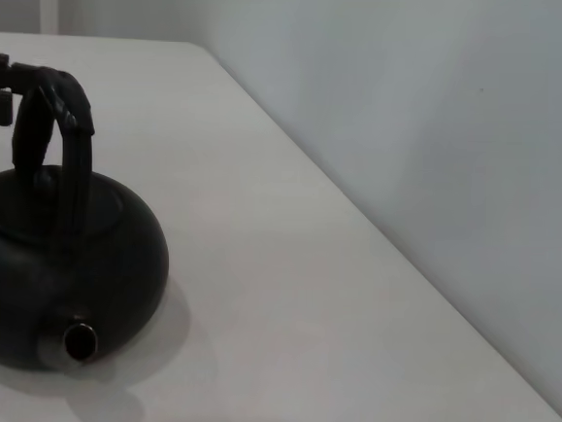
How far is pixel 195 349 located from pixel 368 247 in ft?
0.633

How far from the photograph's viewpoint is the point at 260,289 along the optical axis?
1.422 feet

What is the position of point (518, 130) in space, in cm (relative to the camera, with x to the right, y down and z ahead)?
(16.4, -5.5, 40.8)

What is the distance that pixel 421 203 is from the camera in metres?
0.493

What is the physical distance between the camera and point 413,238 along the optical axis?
50.8 cm

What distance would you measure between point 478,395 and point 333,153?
271mm

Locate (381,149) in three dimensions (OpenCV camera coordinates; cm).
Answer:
(9.0, -5.5, 52.4)

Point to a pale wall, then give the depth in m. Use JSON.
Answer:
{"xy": [436, 102], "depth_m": 0.465}

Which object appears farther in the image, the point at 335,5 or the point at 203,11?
the point at 203,11

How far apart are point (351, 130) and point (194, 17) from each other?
0.342 m

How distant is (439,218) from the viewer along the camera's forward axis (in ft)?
1.575

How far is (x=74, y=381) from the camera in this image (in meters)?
0.339

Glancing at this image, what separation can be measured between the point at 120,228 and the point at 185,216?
15.8cm

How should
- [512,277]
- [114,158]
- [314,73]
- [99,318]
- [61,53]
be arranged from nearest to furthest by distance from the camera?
[99,318] < [512,277] < [114,158] < [314,73] < [61,53]

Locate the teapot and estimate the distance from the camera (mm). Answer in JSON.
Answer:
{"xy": [58, 268], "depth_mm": 296}

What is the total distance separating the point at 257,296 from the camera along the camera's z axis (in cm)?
42.7

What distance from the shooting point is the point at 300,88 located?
2.013 feet

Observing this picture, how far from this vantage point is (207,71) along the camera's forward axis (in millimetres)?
726

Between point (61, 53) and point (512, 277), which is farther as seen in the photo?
point (61, 53)
